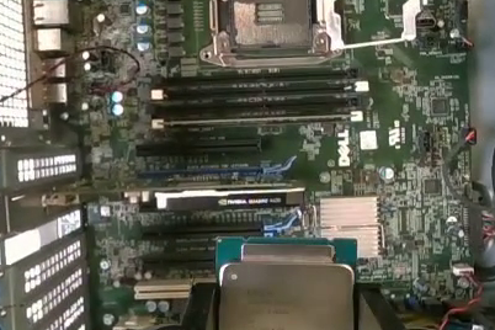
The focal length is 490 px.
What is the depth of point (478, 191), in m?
0.37
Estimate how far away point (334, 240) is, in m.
0.16
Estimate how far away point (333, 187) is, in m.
0.36
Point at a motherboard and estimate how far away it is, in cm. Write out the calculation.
Position in the image: (267, 81)
Opposite edges: (63, 115), (466, 96)
Size in the image = sqrt((466 - 63)**2 + (115 - 96)**2) = 403 px
True size ~ 29.6 cm
Depth = focal length * true size / size in the image = 490 * 29.6 / 403 = 36.0 cm
